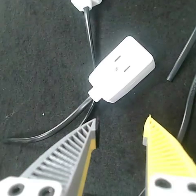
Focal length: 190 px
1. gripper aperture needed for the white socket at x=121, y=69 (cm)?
About 3.3cm
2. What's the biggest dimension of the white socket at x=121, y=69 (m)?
About 0.056m
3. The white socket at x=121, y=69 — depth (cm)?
About 14.2cm
